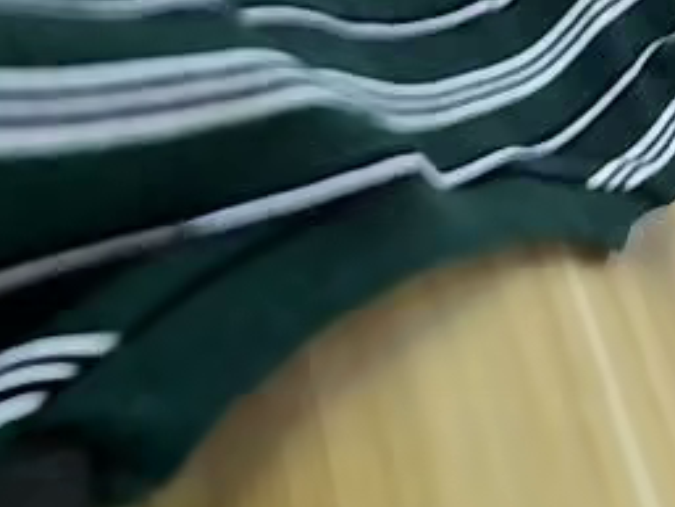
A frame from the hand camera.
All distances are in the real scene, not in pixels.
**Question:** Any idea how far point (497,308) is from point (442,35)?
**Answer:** Approximately 0.085 metres.

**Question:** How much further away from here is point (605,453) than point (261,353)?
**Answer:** Close to 0.025 metres.

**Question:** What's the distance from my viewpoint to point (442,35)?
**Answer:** Roughly 0.223 metres.

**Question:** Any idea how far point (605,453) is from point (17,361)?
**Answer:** Around 0.117 metres.

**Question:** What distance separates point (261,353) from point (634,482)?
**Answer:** 0.088 metres

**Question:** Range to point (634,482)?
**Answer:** That's 0.164 metres.

